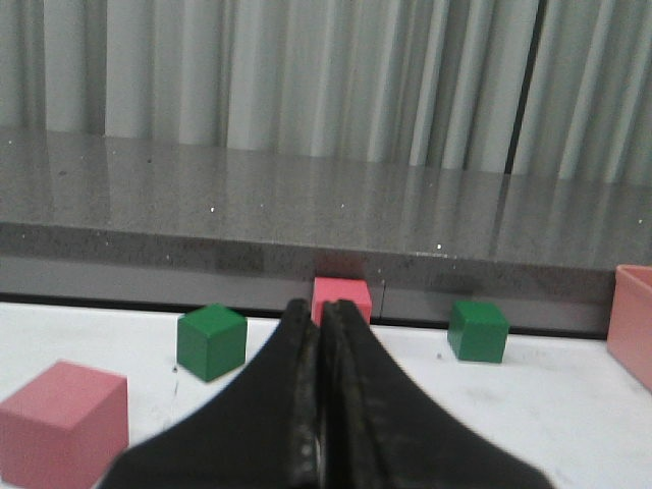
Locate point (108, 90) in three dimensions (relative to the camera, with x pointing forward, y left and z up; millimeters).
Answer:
(1118, 485, 292)

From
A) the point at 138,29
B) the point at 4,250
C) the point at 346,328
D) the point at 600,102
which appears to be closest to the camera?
the point at 346,328

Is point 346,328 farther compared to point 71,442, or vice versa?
point 71,442

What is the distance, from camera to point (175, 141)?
1173mm

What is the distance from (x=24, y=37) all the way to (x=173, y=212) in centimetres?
75.3

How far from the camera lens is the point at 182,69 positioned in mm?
1111

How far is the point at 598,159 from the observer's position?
123.5cm

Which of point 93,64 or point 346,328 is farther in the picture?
point 93,64

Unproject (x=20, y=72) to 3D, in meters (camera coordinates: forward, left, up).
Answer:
(1.119, 0.679, 0.331)

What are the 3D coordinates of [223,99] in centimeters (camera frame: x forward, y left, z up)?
(118.7, 24.4, 29.0)

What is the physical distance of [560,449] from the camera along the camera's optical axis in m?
0.424

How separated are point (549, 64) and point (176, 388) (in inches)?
42.46

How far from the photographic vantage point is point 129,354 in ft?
1.637

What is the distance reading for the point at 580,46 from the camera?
1.146m

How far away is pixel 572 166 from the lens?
121.4 centimetres

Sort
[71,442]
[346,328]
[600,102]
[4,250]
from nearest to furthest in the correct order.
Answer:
[346,328]
[71,442]
[4,250]
[600,102]

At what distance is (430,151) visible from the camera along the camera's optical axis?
1.221m

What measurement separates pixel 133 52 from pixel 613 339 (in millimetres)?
1052

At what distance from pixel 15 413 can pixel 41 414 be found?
0.052 feet

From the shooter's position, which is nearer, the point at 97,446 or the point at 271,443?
the point at 271,443

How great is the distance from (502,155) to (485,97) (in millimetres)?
144

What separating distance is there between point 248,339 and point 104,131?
838mm

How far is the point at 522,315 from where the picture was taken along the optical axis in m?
0.610
